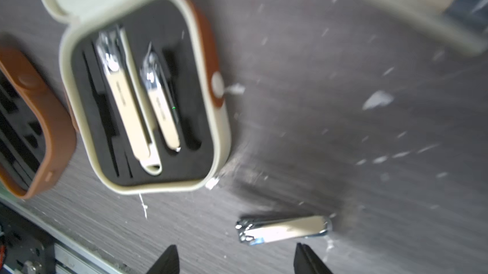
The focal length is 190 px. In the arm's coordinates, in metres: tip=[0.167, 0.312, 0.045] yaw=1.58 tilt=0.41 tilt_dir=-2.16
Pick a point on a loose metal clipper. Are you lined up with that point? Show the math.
Loose metal clipper: at (283, 233)
Going straight down, the gripper lands at: (264, 212)
Offset right in the image ≈ 0.014 m
Offset up in the image ≈ -0.011 m
Image right, in the arm's axes = (cos(yaw), sin(yaw)) = (cos(1.58), sin(1.58)) = (-0.009, 1.000)
Image up, in the arm's axes = (-sin(yaw), cos(yaw)) = (-1.000, -0.009)
Move = offset right * image right + offset up * image up = 0.014 * (-0.009, 1.000) + (-0.011) * (-1.000, -0.009) = (0.011, 0.014) m
Target = tip + move = (0.167, 0.312) + (0.011, 0.014) = (0.178, 0.326) m
Length of the move = sqrt(0.011^2 + 0.014^2) = 0.018 m
Lined up (within 0.02 m)? 0.018 < 0.02, so yes
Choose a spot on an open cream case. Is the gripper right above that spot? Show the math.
Open cream case: at (142, 95)
Going straight down, the gripper lands at: (264, 212)
Offset right in the image ≈ -0.075 m
Offset up in the image ≈ 0.070 m
Image right, in the arm's axes = (cos(yaw), sin(yaw)) = (cos(1.58), sin(1.58)) = (-0.009, 1.000)
Image up, in the arm's axes = (-sin(yaw), cos(yaw)) = (-1.000, -0.009)
Move = offset right * image right + offset up * image up = -0.075 * (-0.009, 1.000) + 0.070 * (-1.000, -0.009) = (-0.069, -0.076) m
Target = tip + move = (0.167, 0.312) + (-0.069, -0.076) = (0.098, 0.236) m
Length of the move = sqrt((-0.069)^2 + (-0.076)^2) = 0.103 m
Lined up (within 0.02 m)? 0.103 >= 0.02, so no
